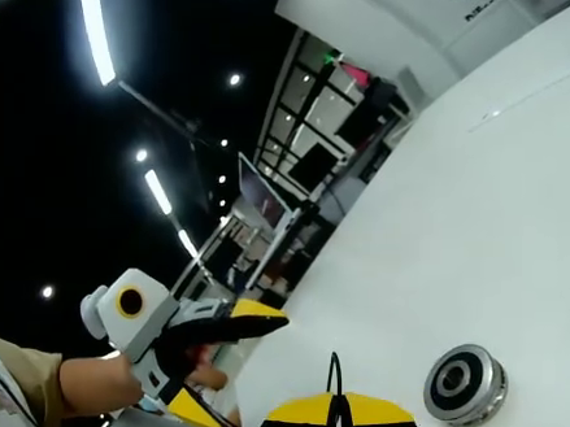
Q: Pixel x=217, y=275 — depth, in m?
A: ~3.323 metres.
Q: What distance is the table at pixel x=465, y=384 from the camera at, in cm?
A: ~8.3 centimetres.
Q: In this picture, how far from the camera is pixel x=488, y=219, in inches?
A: ~7.1 inches.
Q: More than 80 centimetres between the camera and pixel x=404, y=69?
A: Yes.
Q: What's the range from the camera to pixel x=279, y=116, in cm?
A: ~390.7 centimetres.
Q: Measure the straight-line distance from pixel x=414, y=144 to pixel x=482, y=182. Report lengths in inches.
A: ~18.1 inches.
